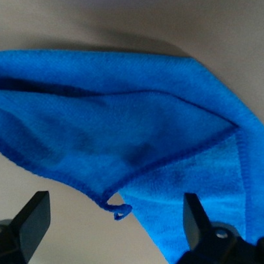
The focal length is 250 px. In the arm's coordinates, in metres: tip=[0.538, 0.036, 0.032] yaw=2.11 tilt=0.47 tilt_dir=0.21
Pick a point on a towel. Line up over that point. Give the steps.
Towel: pixel (120, 133)
Going straight down, the gripper lands at: (120, 194)
Error right in the picture ~ 0.002 m
Error up in the picture ~ 0.050 m
Picture right, in the arm's axes = (cos(yaw), sin(yaw)) = (cos(2.11), sin(2.11)) = (-0.513, 0.858)
Picture up, in the arm's axes = (-sin(yaw), cos(yaw)) = (-0.858, -0.513)
Move = error right * picture right + error up * picture up = 0.002 * (-0.513, 0.858) + 0.050 * (-0.858, -0.513) = (-0.044, -0.024) m
Goal = tip + move = (0.538, 0.036) + (-0.044, -0.024) = (0.494, 0.012) m
Length of the move = sqrt((-0.044)**2 + (-0.024)**2) = 0.050 m
Already lined up (within 0.02 m)? 0.050 >= 0.02, so no
